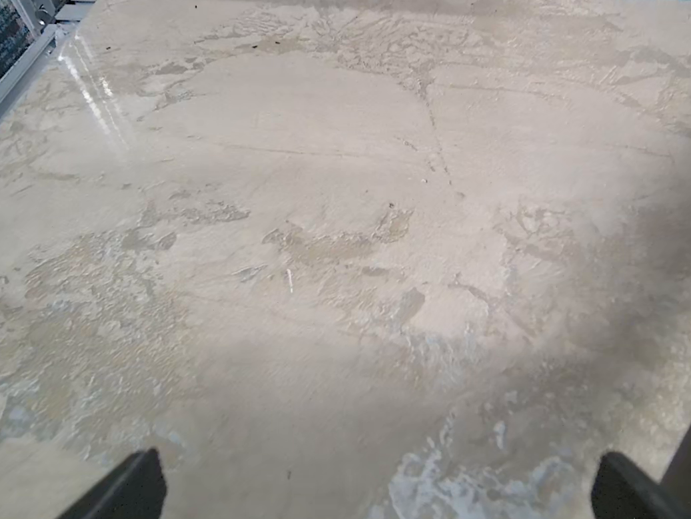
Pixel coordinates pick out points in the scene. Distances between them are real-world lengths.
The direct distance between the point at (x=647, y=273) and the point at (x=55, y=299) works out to 267 mm.
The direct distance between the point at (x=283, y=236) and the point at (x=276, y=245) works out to 6 mm.
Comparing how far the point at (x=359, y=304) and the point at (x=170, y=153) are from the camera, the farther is the point at (x=170, y=153).
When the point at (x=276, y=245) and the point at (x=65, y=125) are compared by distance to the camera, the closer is the point at (x=276, y=245).
